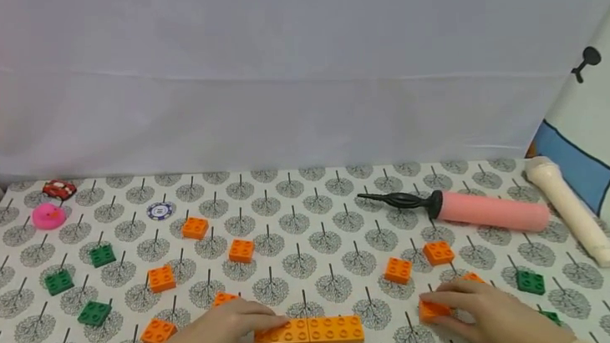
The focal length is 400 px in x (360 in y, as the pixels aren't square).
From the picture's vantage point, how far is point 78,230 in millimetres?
608

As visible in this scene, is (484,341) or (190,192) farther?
(190,192)

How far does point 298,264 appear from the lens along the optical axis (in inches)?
22.75

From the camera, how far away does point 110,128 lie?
62.9 centimetres

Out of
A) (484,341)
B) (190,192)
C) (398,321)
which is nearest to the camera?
(484,341)

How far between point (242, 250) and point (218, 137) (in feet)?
0.727

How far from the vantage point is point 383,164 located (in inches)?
29.83

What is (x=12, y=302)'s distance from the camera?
502 mm

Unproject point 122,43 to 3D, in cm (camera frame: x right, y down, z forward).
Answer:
(-24.8, -19.2, 54.1)

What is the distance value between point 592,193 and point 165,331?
696 millimetres

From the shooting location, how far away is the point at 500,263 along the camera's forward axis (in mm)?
593

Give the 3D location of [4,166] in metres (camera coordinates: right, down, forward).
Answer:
(-0.523, -0.010, 0.659)

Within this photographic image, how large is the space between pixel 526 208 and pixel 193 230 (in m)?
0.504

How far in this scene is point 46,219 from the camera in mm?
604

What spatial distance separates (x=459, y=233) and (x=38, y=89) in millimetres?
684

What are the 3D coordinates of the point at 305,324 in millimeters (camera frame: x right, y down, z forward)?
(0, 199, 455)

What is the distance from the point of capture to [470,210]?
63.3 centimetres

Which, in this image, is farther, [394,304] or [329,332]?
[394,304]

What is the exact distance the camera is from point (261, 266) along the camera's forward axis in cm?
57.1

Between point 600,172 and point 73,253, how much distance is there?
0.834 meters

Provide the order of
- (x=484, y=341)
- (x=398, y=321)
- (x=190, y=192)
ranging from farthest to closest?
1. (x=190, y=192)
2. (x=398, y=321)
3. (x=484, y=341)

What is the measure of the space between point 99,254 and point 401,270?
43.9 centimetres
